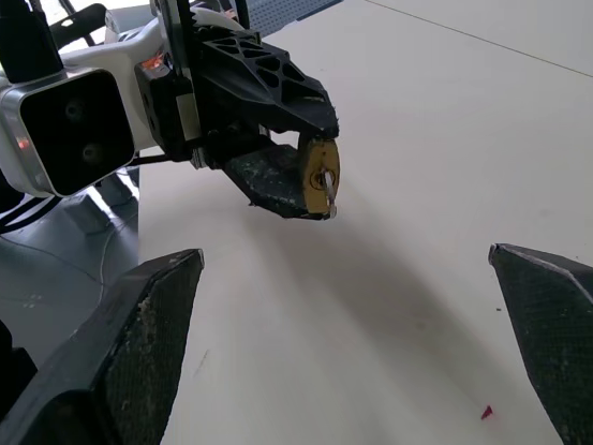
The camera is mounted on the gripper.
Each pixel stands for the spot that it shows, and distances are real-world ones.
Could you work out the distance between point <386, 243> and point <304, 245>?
About 0.054 metres
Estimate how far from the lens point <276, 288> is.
About 0.254 metres
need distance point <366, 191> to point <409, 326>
About 0.114 metres
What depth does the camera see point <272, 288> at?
About 0.254 metres
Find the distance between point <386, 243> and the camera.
About 0.250 metres
